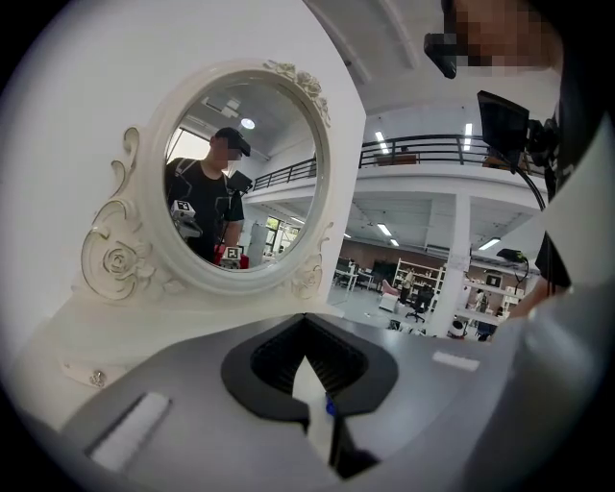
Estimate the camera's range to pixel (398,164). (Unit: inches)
91.7 inches
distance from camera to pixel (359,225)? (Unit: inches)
175.3 inches
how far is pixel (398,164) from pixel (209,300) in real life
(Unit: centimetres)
333.0 centimetres
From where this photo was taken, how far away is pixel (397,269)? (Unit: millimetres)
4650 millimetres
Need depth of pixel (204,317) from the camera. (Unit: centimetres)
26.7 centimetres
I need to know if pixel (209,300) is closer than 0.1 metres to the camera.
no
